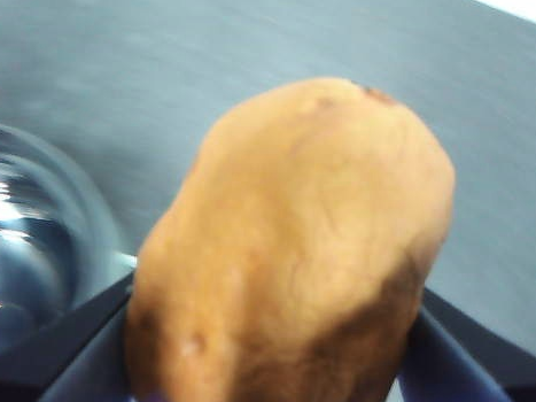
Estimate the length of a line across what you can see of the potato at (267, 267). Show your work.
Physical span ≈ 5.2 cm
Opposite edges: (154, 226), (413, 321)
Span in pixels = sqrt((413 - 154)^2 + (321 - 226)^2) = 276 px
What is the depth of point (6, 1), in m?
0.56
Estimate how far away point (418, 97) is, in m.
0.57
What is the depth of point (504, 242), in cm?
51.4
